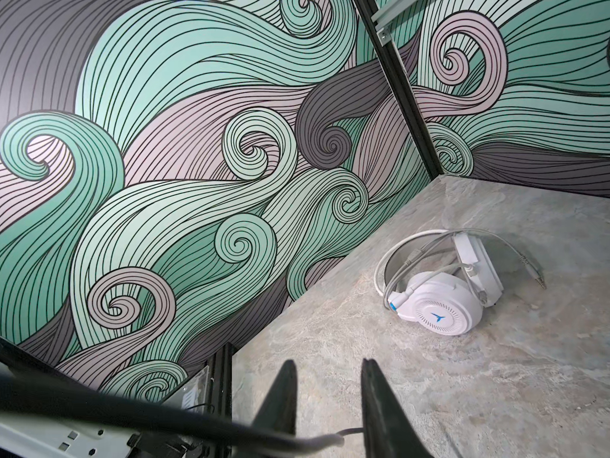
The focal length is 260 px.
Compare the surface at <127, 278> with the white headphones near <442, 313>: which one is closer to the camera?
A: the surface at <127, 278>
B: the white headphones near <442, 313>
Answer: B: the white headphones near <442, 313>
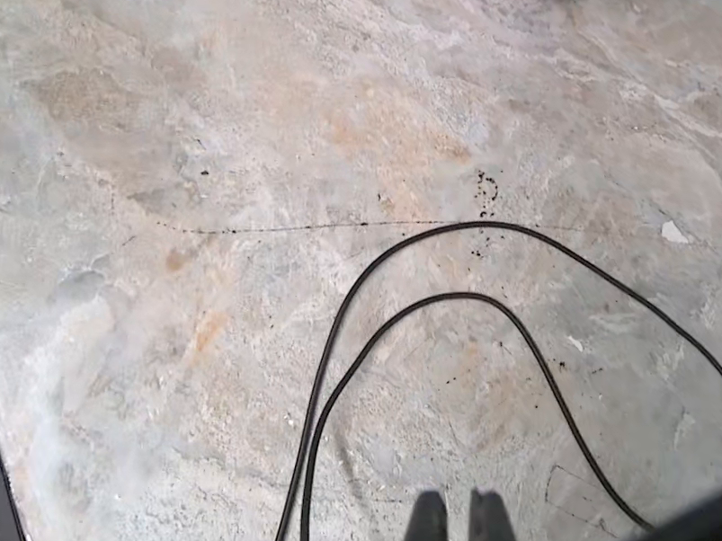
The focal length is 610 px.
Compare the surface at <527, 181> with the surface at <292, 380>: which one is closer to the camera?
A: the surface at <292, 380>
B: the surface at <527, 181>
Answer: A: the surface at <292, 380>
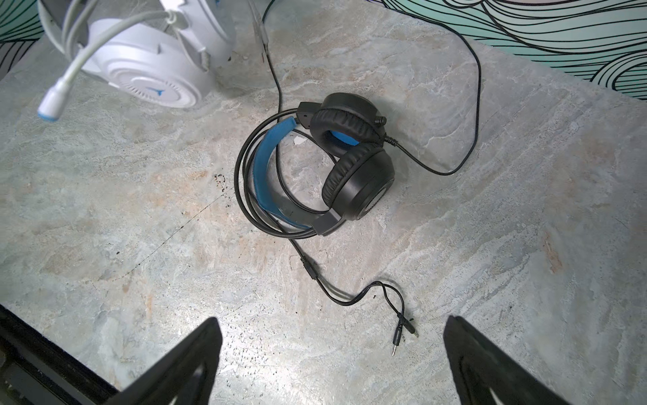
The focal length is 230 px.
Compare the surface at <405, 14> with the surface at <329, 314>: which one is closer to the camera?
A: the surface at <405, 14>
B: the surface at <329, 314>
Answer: B: the surface at <329, 314>
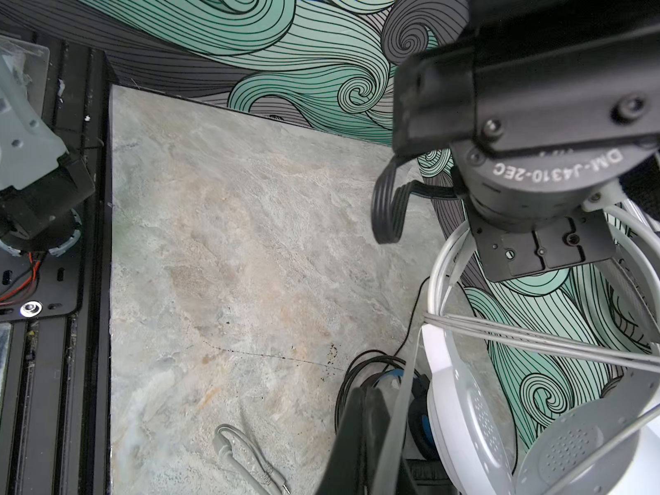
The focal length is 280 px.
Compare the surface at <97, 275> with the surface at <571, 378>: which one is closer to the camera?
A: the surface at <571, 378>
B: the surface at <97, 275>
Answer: B: the surface at <97, 275>
